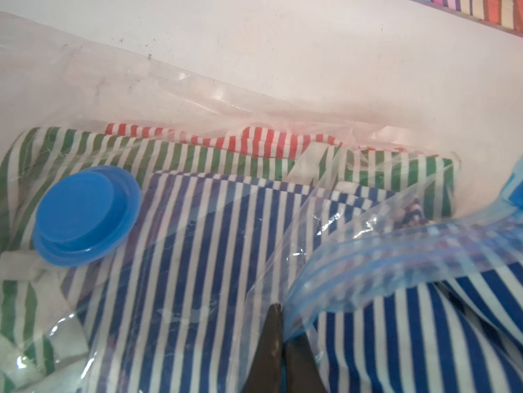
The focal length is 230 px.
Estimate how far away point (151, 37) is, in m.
0.21
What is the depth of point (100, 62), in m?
0.20
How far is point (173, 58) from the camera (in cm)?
20.8
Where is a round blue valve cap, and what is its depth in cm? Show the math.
Location: (89, 208)
Edges: (70, 175), (102, 256)
Apparent size = sqrt((102 - 70)**2 + (256 - 175)**2) = 87 px
Actual size ~ 4.4 cm
Depth = focal length * actual size / apparent size = 230 * 4.4 / 87 = 11.6 cm
